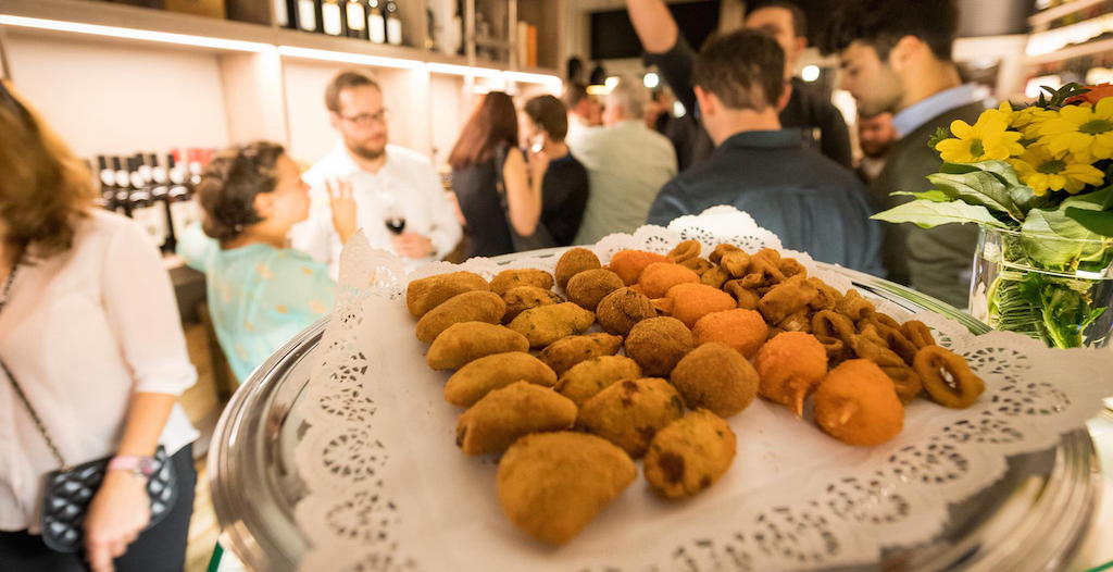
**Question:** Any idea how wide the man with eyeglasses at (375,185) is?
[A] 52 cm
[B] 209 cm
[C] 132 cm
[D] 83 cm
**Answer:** A

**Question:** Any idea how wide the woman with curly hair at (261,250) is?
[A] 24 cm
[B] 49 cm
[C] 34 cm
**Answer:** B

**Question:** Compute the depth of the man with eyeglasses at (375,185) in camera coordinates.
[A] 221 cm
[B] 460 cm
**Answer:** A

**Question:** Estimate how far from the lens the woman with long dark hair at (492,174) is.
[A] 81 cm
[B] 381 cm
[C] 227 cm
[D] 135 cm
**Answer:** C

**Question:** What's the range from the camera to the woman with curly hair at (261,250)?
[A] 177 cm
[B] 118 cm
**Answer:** A

